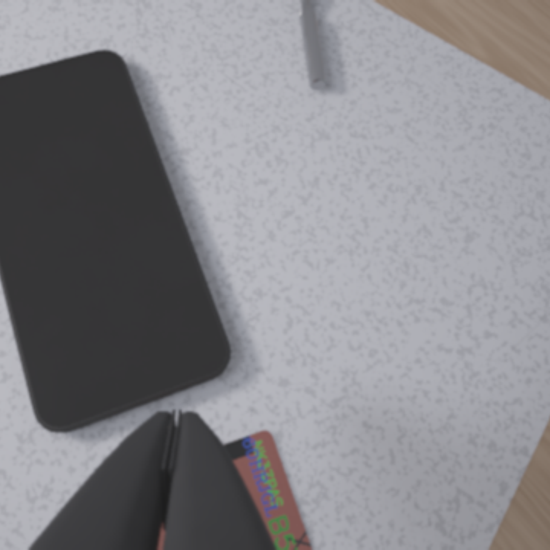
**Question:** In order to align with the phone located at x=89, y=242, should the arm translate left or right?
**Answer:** Left

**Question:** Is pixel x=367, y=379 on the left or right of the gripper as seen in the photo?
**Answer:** Right

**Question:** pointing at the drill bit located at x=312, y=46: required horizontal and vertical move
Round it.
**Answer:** Right 5 cm, up 11 cm

